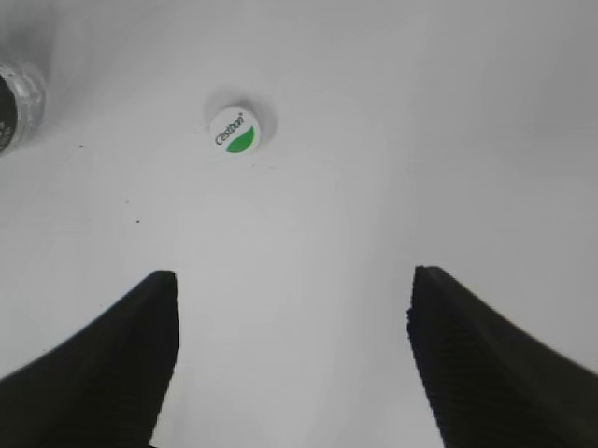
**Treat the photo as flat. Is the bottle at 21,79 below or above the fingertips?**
In the photo, the bottle at 21,79 is above the fingertips.

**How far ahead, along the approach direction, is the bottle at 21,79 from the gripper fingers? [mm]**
The bottle at 21,79: 163mm.

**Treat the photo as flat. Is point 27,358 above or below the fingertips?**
Point 27,358 appears below the fingertips in the photo.

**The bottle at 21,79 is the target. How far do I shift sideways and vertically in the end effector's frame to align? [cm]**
Move the gripper 14.7cm to the left and 3.2cm up.

